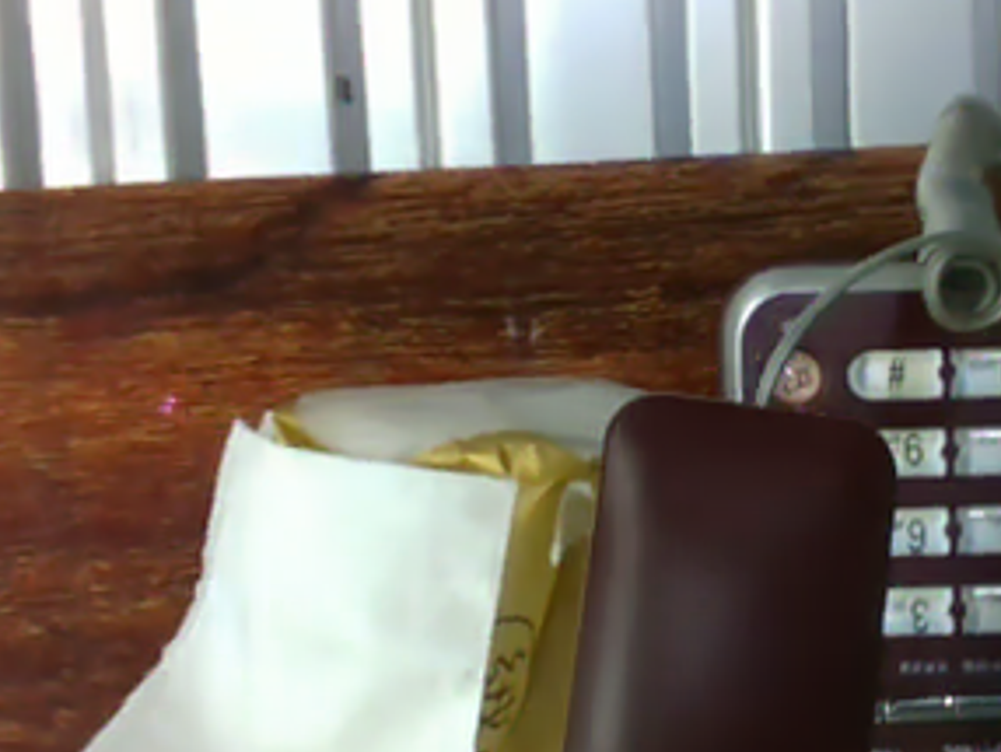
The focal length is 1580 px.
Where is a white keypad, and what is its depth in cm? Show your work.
Pixel: (894, 376)
Edges: (848, 376), (939, 376)
Size in the image = 939 - 848 = 91 px
Real size ≈ 2.1 cm
Distance = focal length × real size / size in the image = 1580 × 2.1 / 91 = 36.5 cm
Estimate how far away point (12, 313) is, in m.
0.391
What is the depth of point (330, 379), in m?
0.394
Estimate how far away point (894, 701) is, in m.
0.359
